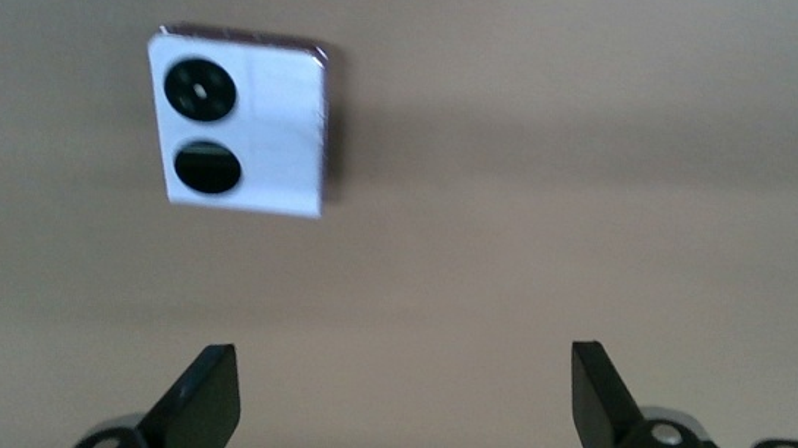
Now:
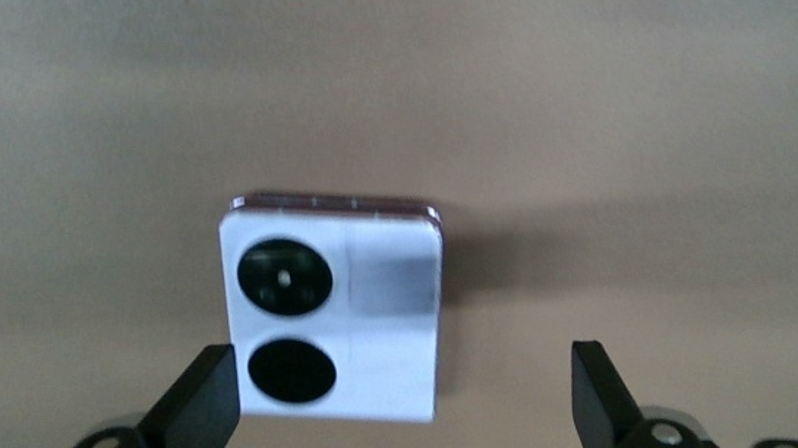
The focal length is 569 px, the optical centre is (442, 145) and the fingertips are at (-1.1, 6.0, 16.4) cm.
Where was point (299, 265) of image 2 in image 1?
[211, 81]
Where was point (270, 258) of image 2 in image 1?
[188, 73]
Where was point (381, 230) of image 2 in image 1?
[276, 58]
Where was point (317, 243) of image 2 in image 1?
[225, 64]
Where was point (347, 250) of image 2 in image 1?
[248, 71]
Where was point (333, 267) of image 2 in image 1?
[237, 84]
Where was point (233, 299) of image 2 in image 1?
[161, 105]
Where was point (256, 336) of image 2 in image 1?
[179, 136]
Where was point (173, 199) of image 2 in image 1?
[112, 24]
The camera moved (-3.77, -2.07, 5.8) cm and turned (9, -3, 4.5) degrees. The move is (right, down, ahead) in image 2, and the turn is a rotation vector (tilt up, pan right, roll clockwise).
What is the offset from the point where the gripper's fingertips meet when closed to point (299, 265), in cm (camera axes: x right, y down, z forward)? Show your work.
Match in image 1: (211, 81)
Lens distortion: small
Without the rotation = (211, 81) rotated by (-9, 3, -4.5) degrees = (245, 188)
Shift in y = 188 − 265 = -77 px
Pixels from centre = 188 − 145 = 43 px
Depth = (focal length × move down − pixels from centre × move ahead) / shift = (569 × (-2.07) − 43 × 5.8) / (-77) = (-1177.83 − 249.4) / (-77) = -1427.23 / (-77) = 18.5 cm
Right of the camera = (x − centre x) × depth / focal length = (299 − 442) × 18.5 / 569 = -4.6 cm
Down from the camera = (y − centre y) × depth / focal length = (265 − 145) × 18.5 / 569 = 3.9 cm
Offset = (right, down, depth) − fingertips = (-4.6, 3.9, 18.5) − (-1.1, 6.0, 16.4) = (-3.5, -2.1, 2.1) cm
Between the fingers? no
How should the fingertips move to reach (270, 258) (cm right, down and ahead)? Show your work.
Match in image 1: (188, 73)
Lens distortion: small
Without the rotation = (188, 73) rotated by (-9, 3, -4.5) degrees = (223, 182)
Shift in y = 182 − 258 = -76 px
Pixels from centre = 182 − 145 = 37 px
Depth = (focal length × move down − pixels from centre × move ahead) / shift = (569 × (-2.07) − 37 × 5.8) / (-76) = (-1177.83 − 214.6) / (-76) = -1392.43 / (-76) = 18.3 cm
Right of the camera = (x − centre x) × depth / focal length = (270 − 442) × 18.3 / 569 = -5.5 cm
Down from the camera = (y − centre y) × depth / focal length = (258 − 145) × 18.3 / 569 = 3.6 cm
Offset = (right, down, depth) − fingertips = (-5.5, 3.6, 18.3) − (-1.1, 6.0, 16.4) = (-4.4, -2.4, 1.9) cm
Between the fingers? no
